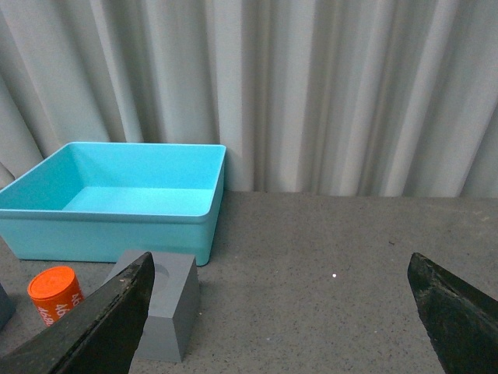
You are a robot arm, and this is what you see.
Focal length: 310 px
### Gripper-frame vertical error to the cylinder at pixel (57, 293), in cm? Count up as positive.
-18.5

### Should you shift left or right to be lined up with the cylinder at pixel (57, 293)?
left

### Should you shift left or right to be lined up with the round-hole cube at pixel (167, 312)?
left

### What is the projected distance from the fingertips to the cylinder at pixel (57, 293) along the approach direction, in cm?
14.9

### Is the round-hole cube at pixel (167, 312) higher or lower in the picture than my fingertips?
lower

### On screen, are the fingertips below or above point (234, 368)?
above

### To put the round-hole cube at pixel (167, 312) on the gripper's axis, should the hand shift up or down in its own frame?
down

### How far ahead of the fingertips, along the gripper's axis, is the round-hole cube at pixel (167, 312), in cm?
12.7

